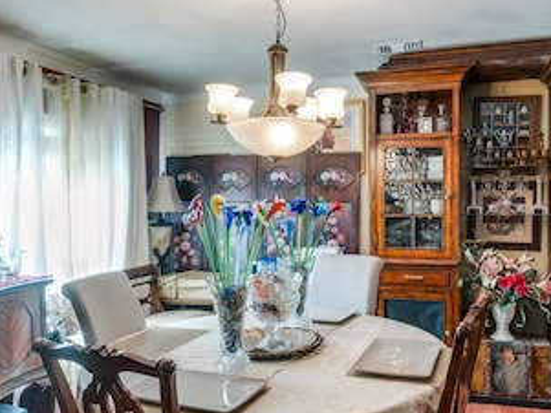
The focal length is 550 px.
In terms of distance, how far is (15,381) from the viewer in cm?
262

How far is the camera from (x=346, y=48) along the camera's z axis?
3630 millimetres

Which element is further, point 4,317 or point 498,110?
point 498,110

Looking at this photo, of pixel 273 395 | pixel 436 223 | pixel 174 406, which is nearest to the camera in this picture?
pixel 174 406

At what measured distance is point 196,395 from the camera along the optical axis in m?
1.58

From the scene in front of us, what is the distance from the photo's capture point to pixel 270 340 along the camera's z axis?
6.96 feet

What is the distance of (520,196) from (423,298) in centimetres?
108

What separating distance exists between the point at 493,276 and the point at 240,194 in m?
2.08

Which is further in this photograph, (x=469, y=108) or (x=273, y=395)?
(x=469, y=108)

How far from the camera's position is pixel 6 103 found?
3.09 m

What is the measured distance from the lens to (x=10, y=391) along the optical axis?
8.42 feet

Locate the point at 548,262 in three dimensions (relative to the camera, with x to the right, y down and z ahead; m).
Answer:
(1.96, 0.41, 3.95)

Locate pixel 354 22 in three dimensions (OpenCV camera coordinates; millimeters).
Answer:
(437, -1020, 3123)

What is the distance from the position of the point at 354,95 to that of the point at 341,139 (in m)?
0.36

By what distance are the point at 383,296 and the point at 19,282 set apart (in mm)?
2316

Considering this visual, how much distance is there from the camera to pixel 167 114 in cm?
488

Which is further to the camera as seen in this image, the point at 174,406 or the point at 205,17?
the point at 205,17

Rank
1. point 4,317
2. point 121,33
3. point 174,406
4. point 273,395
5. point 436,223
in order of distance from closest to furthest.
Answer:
point 174,406 → point 273,395 → point 4,317 → point 121,33 → point 436,223

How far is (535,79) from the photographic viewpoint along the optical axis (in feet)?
13.1

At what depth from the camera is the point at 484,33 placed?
3.35m

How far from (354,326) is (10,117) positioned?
2.25 meters

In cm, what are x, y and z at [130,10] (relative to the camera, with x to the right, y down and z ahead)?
(-75, -101, 285)

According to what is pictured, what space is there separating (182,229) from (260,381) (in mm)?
3138
